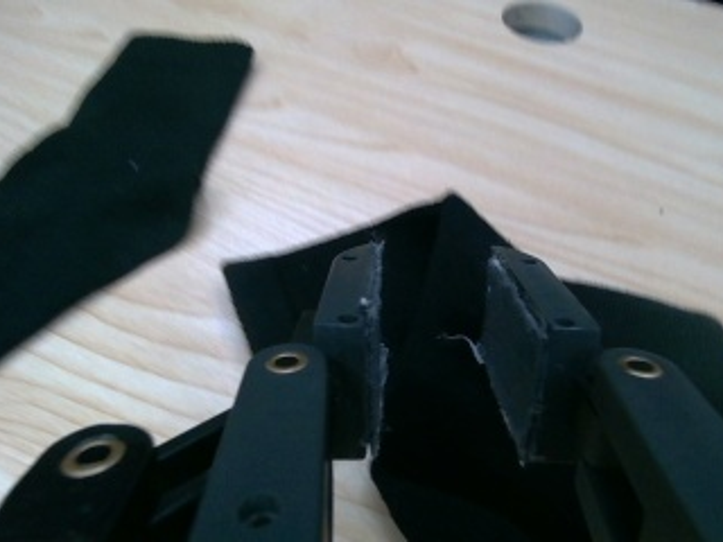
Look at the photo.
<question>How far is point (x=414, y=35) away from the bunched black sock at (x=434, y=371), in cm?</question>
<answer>22.3 centimetres.</answer>
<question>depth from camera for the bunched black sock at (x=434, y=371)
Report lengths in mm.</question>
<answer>135 millimetres.</answer>
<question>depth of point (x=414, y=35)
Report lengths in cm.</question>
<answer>28.5 centimetres.</answer>
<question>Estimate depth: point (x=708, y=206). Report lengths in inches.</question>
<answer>8.1 inches.</answer>
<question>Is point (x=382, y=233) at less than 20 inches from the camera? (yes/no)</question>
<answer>Yes.</answer>
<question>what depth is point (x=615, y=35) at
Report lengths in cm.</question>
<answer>28.8 centimetres.</answer>
